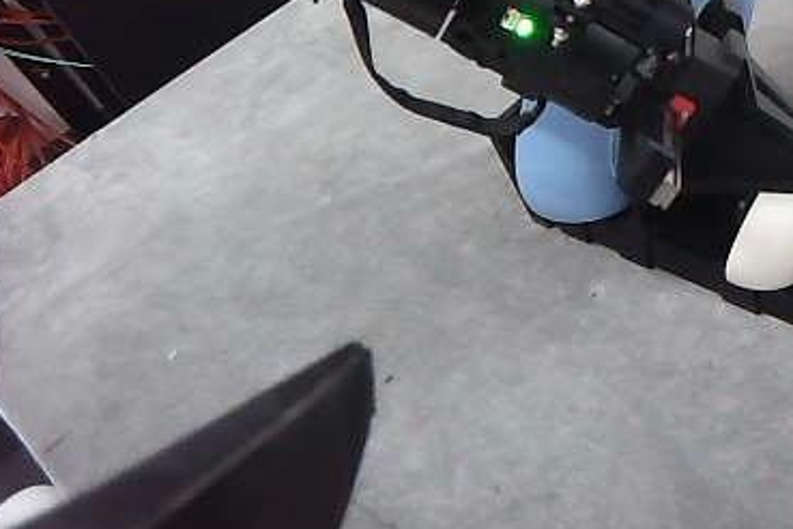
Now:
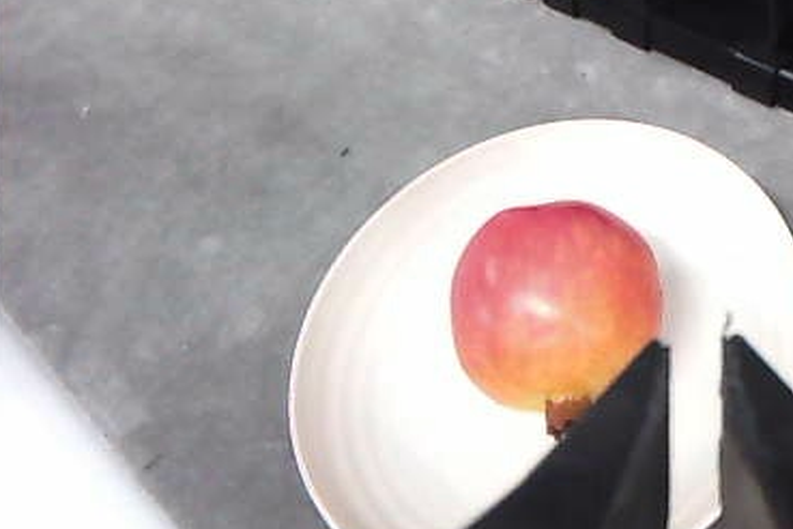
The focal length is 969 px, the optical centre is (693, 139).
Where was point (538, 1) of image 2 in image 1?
[557, 230]
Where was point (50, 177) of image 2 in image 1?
[140, 416]
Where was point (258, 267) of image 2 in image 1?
hidden
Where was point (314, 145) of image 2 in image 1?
hidden
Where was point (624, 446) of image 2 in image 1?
on the gripper
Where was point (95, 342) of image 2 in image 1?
out of view
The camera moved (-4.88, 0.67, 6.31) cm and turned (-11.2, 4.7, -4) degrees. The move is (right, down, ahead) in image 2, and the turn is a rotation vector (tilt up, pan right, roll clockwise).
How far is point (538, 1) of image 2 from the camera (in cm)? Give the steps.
In image 1: (557, 230)
Lens distortion: small
Without the rotation = (557, 230) rotated by (11.2, -4.7, 4) degrees = (475, 27)
Shift in x = 475 − 538 = -63 px
Pixels from centre = 475 − 693 = -218 px
Depth = (focal length × move right − pixels from centre × move ahead) / shift = (969 × (-4.88) − (-218) × 6.31) / (-63) = (-4728.72 − (-1375.58)) / (-63) = -3353.14 / (-63) = 53.2 cm
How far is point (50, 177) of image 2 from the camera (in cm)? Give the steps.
In image 1: (140, 416)
Lens distortion: small
Without the rotation = (140, 416) rotated by (11.2, -4.7, 4) degrees = (38, 186)
Shift in x = 38 − 50 = -12 px
Pixels from centre = 38 − 693 = -655 px
Depth = (focal length × move right − pixels from centre × move ahead) / shift = (969 × (-4.88) − (-655) × 6.31) / (-12) = (-4728.72 − (-4133.05)) / (-12) = -595.67 / (-12) = 49.6 cm
